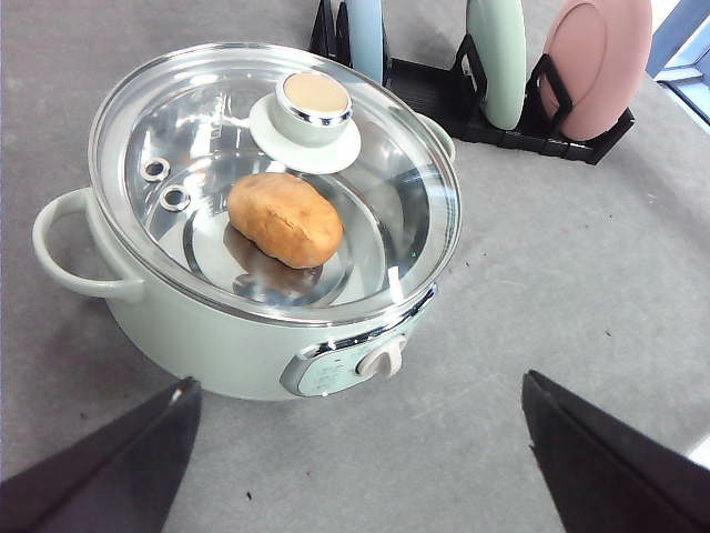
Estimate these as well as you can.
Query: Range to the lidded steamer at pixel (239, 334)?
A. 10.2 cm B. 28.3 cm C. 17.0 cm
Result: B
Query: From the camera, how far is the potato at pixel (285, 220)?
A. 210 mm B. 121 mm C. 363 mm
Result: C
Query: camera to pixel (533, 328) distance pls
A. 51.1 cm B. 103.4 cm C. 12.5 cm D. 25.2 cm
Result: A
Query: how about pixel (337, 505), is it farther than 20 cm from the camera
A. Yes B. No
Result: A
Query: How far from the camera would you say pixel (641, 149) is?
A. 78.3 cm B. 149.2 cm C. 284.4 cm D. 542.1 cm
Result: A
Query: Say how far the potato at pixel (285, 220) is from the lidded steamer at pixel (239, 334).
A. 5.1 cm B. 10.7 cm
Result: B
